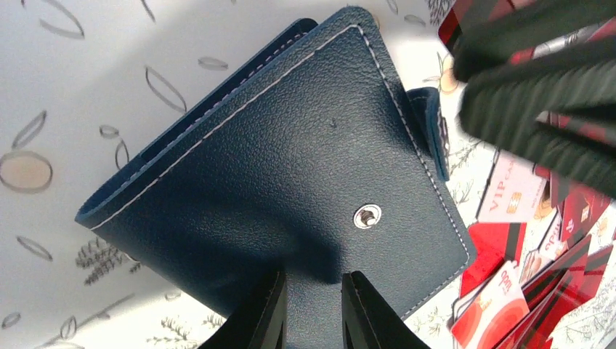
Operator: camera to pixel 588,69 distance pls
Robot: Approximately 6.0 cm.
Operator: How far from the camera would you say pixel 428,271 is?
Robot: It's 11.1 cm away.
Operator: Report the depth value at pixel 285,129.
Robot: The depth is 7.2 cm.
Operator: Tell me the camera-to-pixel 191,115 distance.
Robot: About 8.0 cm from the camera.
